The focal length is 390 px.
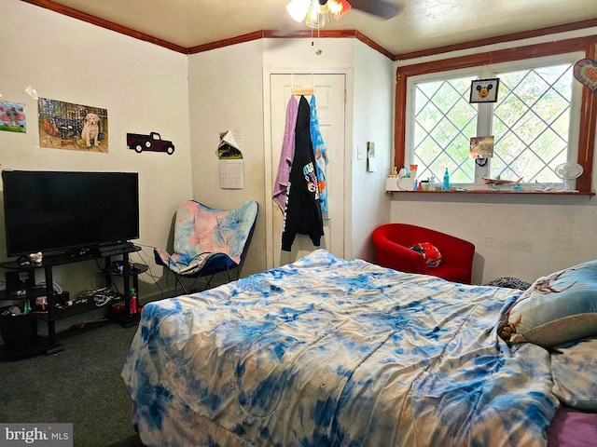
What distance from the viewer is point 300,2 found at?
2.25 metres

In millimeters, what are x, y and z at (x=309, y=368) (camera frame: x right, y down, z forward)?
(33, 445, 1189)

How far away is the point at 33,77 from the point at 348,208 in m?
2.62

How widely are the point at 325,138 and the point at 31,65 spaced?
229 centimetres

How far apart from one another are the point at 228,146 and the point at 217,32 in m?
1.00

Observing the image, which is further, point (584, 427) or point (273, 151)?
point (273, 151)

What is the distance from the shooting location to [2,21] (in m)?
2.60

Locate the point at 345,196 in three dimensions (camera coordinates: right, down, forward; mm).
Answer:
(428, -250, 3523)

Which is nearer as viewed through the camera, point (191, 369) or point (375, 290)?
point (191, 369)

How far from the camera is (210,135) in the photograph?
382 centimetres

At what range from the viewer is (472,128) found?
371 centimetres

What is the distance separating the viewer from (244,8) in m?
2.96

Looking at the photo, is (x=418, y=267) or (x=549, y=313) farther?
(x=418, y=267)

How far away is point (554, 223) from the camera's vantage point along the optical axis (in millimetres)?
3350

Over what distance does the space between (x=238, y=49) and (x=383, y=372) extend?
10.8 ft

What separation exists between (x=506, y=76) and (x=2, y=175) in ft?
13.2

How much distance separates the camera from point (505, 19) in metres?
3.12

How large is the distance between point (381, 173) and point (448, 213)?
0.77m

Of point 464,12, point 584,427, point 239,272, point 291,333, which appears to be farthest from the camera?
point 239,272

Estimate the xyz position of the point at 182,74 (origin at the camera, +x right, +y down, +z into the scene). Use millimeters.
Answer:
(-1150, -1483, 3838)

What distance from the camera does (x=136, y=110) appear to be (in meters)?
3.44

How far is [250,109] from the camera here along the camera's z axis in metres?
3.57

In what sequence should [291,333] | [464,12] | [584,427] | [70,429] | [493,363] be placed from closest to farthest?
1. [584,427]
2. [493,363]
3. [291,333]
4. [70,429]
5. [464,12]
